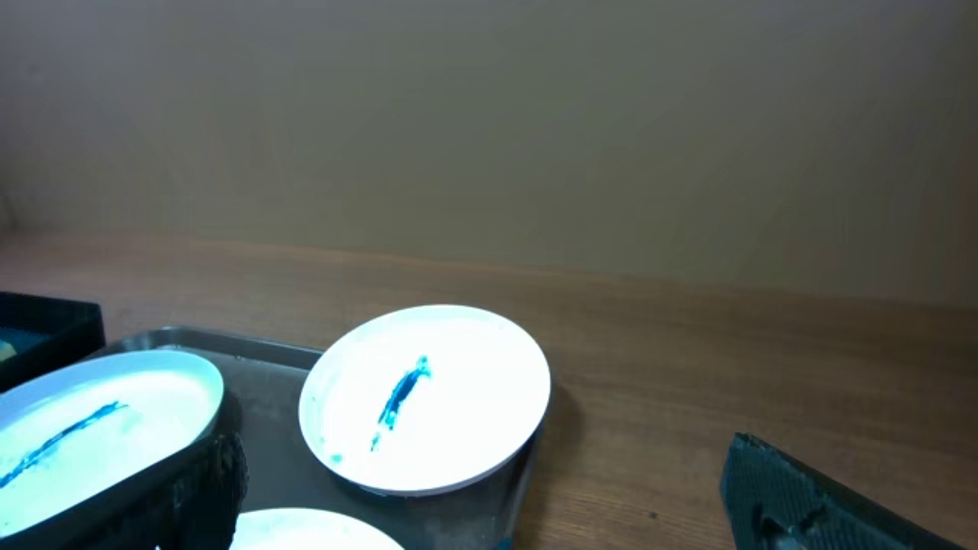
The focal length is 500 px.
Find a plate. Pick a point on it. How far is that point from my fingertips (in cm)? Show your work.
Where the fingertips would meet: at (483, 455), depth: about 9.5 cm
Plate: at (425, 396), depth: about 37.7 cm
Ahead = object depth - fingertip depth = 37.7 - 9.5 = 28.2 cm
Right of the fingertips: about -4.5 cm
Down from the fingertips: about 5.9 cm
Total distance = sqrt(ahead^2 + right^2 + down^2) = sqrt(28.2^2 + (-4.5)^2 + 5.9^2) = 29.2 cm
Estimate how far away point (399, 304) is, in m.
0.55
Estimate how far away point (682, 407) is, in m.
0.39
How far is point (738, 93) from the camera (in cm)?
50.1
